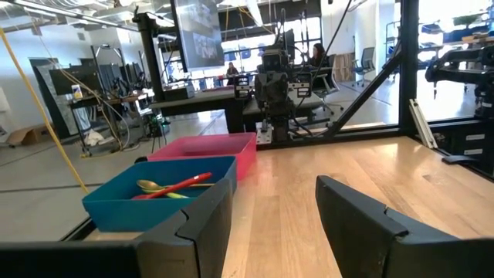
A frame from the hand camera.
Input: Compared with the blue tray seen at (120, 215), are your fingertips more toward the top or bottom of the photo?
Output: top
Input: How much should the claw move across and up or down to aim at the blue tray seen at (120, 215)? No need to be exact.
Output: left: 231mm, down: 208mm
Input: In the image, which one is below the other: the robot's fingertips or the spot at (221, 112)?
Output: the robot's fingertips
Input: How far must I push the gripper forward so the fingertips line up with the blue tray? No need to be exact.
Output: around 260mm
